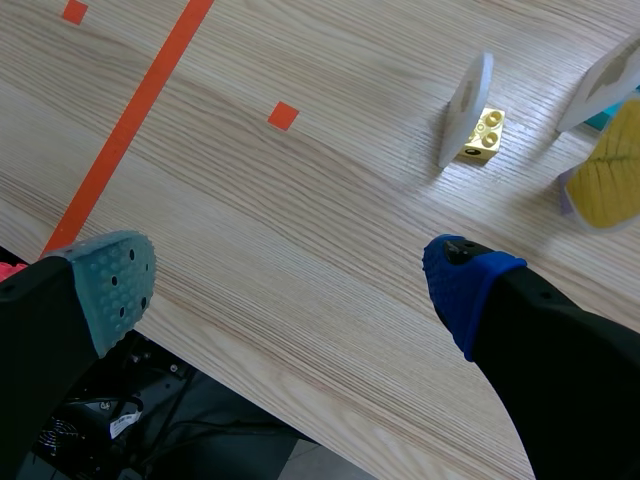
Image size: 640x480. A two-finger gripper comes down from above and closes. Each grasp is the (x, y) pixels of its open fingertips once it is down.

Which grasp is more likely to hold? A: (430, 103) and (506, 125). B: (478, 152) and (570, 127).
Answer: A

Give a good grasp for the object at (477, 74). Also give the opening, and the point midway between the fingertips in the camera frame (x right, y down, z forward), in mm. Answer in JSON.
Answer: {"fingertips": [[446, 99], [493, 106]], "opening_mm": 29, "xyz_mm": [91, -85, 247]}

